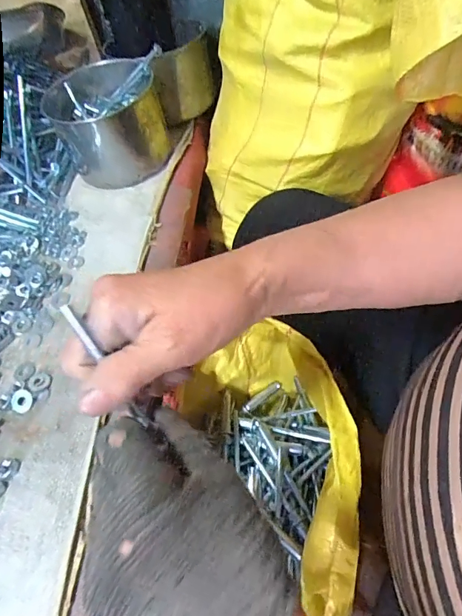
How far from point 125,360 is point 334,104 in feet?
1.19

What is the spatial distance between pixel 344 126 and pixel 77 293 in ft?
1.09

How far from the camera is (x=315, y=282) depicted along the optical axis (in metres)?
0.27

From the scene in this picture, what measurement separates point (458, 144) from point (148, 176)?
352mm

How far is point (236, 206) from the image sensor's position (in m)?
0.54

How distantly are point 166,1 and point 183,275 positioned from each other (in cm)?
47.0

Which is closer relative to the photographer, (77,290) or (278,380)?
(77,290)

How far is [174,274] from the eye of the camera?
0.23 m

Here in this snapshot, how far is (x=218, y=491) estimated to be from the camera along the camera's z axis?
200 millimetres

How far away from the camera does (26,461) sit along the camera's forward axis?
0.32 m

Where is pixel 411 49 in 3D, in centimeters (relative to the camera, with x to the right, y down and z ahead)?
(12.5, -17.9, 29.0)

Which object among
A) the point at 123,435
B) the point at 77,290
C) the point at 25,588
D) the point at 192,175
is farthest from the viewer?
the point at 192,175

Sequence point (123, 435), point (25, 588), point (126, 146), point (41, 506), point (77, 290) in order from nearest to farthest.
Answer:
1. point (123, 435)
2. point (25, 588)
3. point (41, 506)
4. point (77, 290)
5. point (126, 146)

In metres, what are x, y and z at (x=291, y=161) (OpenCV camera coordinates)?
(0.069, -0.168, 0.480)

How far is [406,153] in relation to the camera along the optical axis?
0.54 metres

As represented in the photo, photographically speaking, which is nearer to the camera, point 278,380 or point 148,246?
point 148,246

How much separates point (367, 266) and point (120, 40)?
46.9cm

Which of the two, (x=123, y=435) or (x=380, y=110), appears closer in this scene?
(x=123, y=435)

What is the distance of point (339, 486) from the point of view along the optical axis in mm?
334

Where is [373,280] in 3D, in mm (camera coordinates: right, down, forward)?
(96, -19, 282)

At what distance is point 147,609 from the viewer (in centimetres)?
18.4

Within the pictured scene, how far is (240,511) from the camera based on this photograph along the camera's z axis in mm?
199

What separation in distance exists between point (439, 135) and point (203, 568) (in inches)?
19.15
